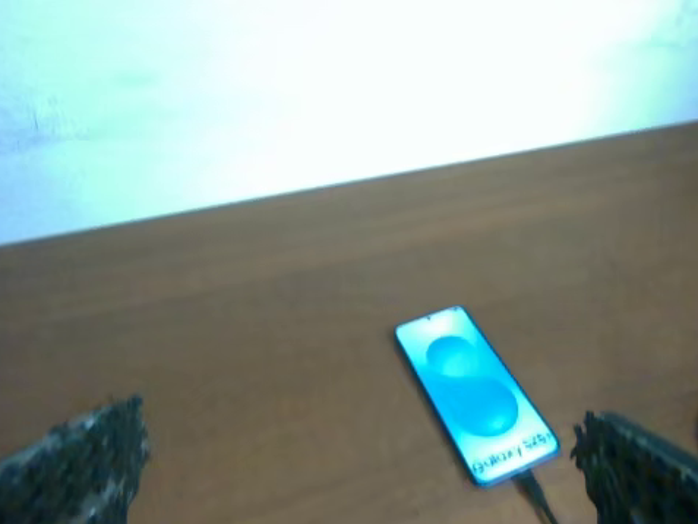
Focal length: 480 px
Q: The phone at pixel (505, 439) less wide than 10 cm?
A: yes
